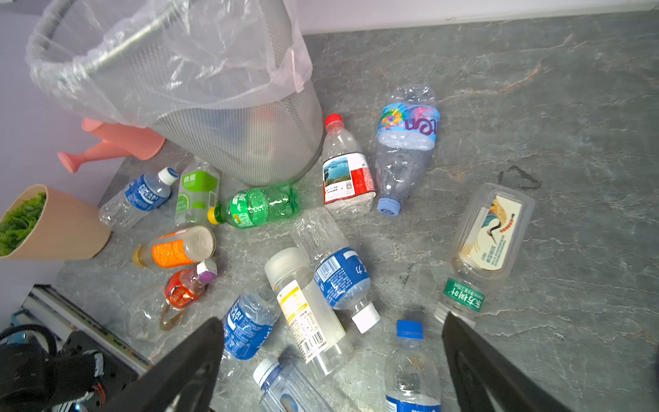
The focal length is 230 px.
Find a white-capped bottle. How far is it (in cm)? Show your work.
Position in the image: (319, 332)
Opposite edges: (287, 322), (326, 302)
Size in pixels = sqrt((326 - 287)^2 + (322 - 302)^2) = 44 px
Real size: about 5.4 cm
Distance = focal length * real size / size in pixels = 230 * 5.4 / 44 = 28.2 cm
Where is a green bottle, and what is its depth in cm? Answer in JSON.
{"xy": [257, 206], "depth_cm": 36.7}
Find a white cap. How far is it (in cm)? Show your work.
Position in the image: (367, 316)
Opposite edges: (356, 326), (376, 311)
Size in pixels = sqrt((376 - 356)^2 + (326 - 311)^2) = 25 px
Real size: about 2.9 cm
Distance = focal length * real size / size in pixels = 230 * 2.9 / 25 = 26.7 cm
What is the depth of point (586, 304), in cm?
25.6
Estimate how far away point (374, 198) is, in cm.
37.2
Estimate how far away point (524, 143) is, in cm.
33.4
